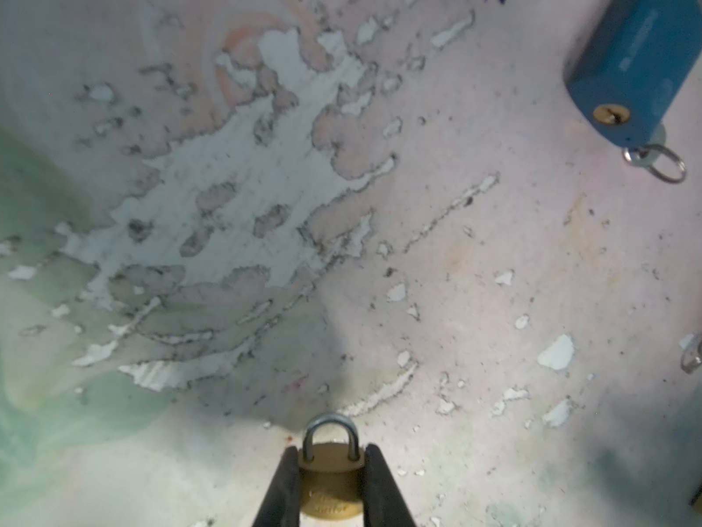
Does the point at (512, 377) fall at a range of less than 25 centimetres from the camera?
yes

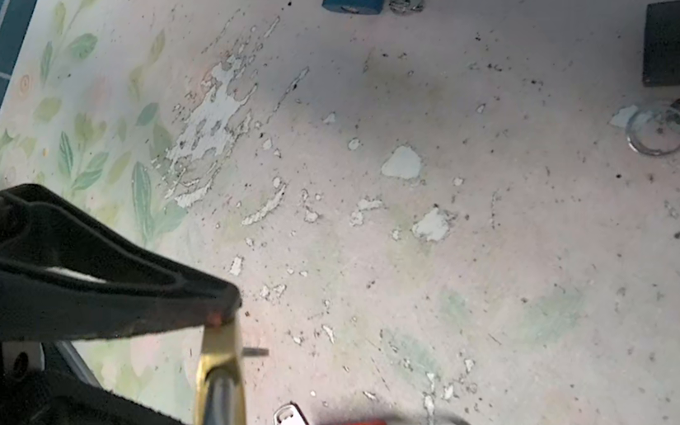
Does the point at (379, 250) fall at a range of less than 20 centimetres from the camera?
no

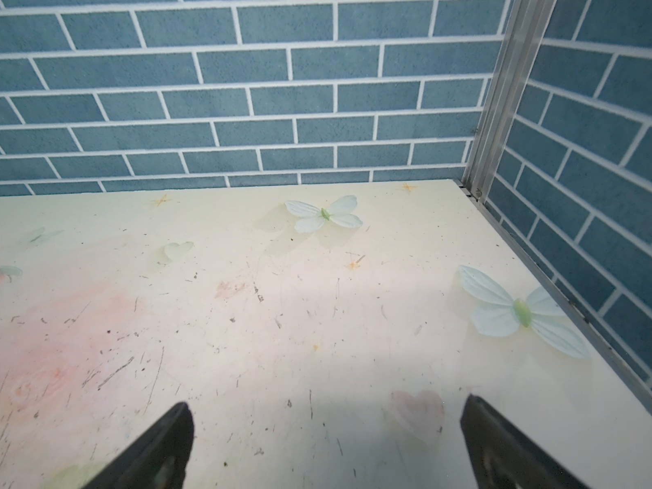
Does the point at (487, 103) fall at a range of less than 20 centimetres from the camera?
no

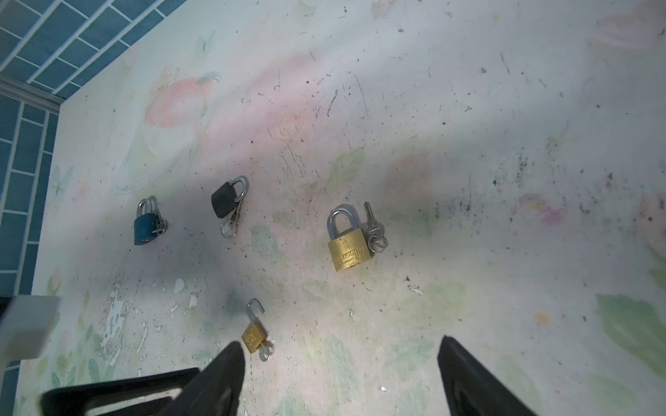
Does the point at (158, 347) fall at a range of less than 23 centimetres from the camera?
no

